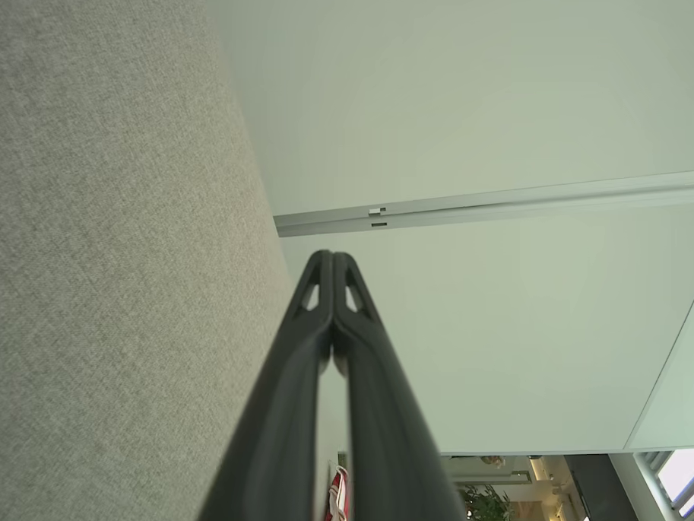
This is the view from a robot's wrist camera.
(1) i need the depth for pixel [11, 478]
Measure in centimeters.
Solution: 10.9 cm.
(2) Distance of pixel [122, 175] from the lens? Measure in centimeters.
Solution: 18.1 cm.
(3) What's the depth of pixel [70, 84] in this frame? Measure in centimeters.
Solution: 14.7 cm.
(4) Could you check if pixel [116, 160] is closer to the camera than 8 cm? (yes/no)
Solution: No.
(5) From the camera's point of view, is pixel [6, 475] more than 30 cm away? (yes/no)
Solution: No.
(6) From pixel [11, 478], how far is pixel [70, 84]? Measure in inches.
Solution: 6.1 in.
